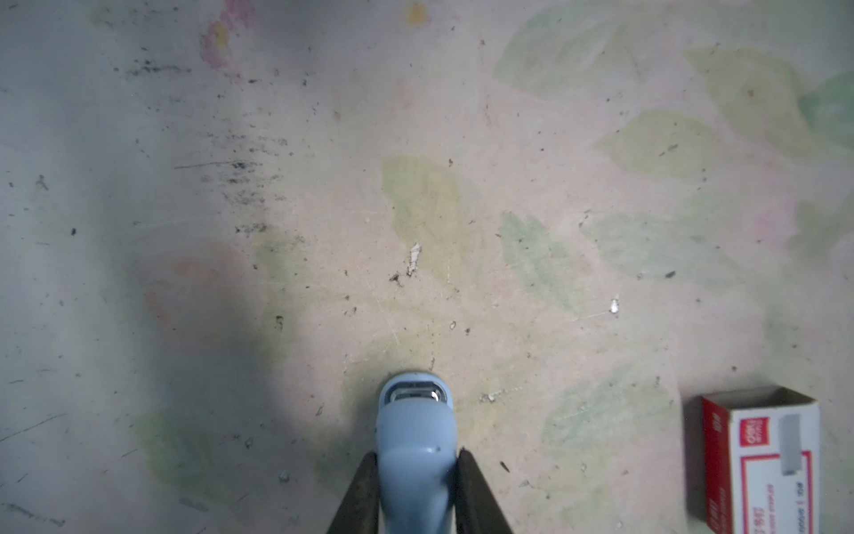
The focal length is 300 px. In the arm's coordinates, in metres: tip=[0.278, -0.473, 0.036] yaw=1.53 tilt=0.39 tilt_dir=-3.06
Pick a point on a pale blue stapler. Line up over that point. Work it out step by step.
Pale blue stapler: at (414, 430)
Where the gripper would land: (412, 465)
Error right in the picture ≈ 0.000 m
Error up in the picture ≈ 0.013 m
Picture right, in the arm's axes = (cos(yaw), sin(yaw)) = (cos(1.53), sin(1.53)) = (0.041, 0.999)
Picture up, in the arm's axes = (-sin(yaw), cos(yaw)) = (-0.999, 0.041)
Move = error right * picture right + error up * picture up = 0.000 * (0.041, 0.999) + 0.013 * (-0.999, 0.041) = (-0.013, 0.001) m
New position = tip + move = (0.278, -0.473) + (-0.013, 0.001) = (0.265, -0.472) m
Length of the move = sqrt((-0.013)^2 + 0.001^2) = 0.013 m
Lined up to begin with (within 0.02 m)? 0.013 < 0.02, so yes
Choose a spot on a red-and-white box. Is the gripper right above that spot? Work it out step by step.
Red-and-white box: at (757, 486)
Where the gripper would land: (412, 465)
Error right in the picture ≈ 0.123 m
Error up in the picture ≈ -0.015 m
Picture right, in the arm's axes = (cos(yaw), sin(yaw)) = (cos(1.53), sin(1.53)) = (0.041, 0.999)
Picture up, in the arm's axes = (-sin(yaw), cos(yaw)) = (-0.999, 0.041)
Move = error right * picture right + error up * picture up = 0.123 * (0.041, 0.999) + (-0.015) * (-0.999, 0.041) = (0.020, 0.122) m
New position = tip + move = (0.278, -0.473) + (0.020, 0.122) = (0.298, -0.351) m
Length of the move = sqrt(0.020^2 + 0.122^2) = 0.124 m
Lined up (within 0.02 m)? 0.124 >= 0.02, so no
